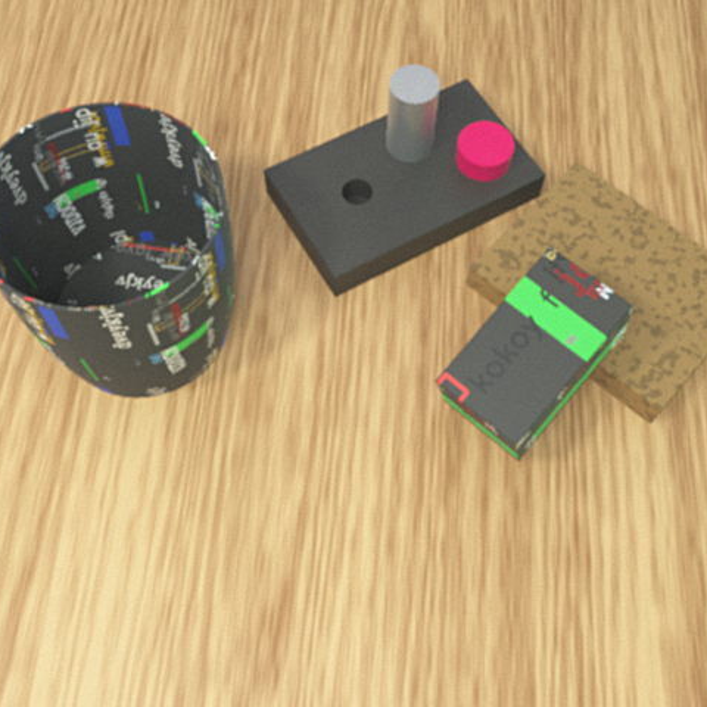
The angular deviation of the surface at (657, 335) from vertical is 90 deg.
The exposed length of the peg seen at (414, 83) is 1.6 inches.
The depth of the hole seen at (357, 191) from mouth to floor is 0.5 inches.
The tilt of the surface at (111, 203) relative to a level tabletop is 84 deg.
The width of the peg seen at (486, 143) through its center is 1.0 inches.
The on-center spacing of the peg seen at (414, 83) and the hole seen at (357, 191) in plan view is 1.5 inches.
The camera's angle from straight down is 27 deg.
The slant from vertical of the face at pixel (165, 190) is 5 deg.
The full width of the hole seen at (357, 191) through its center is 0.6 inches.
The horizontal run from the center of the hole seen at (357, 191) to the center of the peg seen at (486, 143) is 2.5 inches.
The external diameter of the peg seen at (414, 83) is 0.9 inches.
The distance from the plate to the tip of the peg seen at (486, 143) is 0.4 inches.
